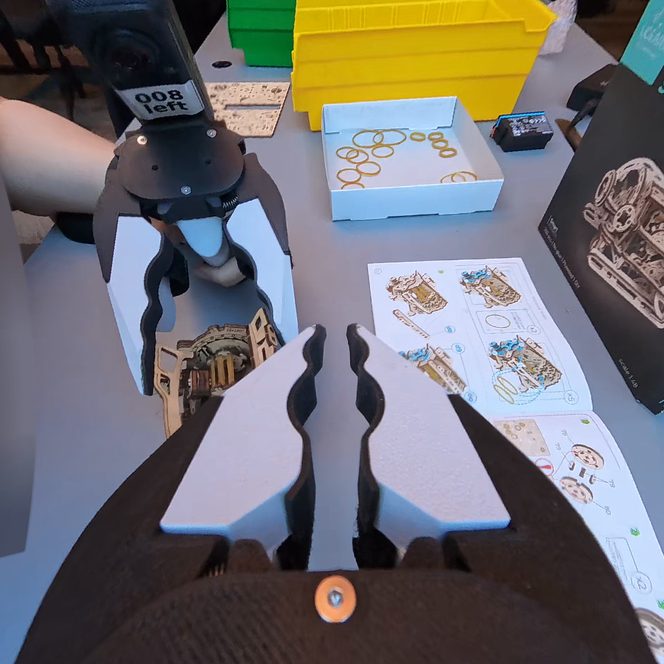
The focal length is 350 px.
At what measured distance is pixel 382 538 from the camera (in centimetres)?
18.8

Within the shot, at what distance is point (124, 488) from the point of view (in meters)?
0.069

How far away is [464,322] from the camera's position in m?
0.278

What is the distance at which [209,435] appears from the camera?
3.23 inches

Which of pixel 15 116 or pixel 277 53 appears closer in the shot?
pixel 15 116

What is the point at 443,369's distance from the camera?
0.248 m

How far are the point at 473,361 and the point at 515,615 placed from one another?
222mm

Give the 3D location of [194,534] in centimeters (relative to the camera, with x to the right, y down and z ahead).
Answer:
(-2.5, 3.7, 6.1)

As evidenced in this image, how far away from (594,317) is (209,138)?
0.997ft

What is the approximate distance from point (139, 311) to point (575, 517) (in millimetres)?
204

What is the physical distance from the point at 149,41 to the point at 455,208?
285 mm

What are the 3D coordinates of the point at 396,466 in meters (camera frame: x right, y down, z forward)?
(0.014, 0.030, 0.072)

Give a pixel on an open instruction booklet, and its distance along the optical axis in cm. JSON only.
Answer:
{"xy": [487, 347], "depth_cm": 25.9}

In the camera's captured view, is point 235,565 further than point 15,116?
No

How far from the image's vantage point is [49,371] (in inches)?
10.66

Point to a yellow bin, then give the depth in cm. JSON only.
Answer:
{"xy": [420, 34], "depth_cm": 40.1}

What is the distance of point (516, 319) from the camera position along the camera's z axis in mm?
275

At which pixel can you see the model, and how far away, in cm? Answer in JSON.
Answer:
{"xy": [214, 365], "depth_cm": 19.8}

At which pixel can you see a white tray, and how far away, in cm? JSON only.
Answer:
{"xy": [415, 206], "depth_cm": 35.7}

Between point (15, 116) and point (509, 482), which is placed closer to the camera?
point (509, 482)

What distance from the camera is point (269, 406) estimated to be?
0.298ft
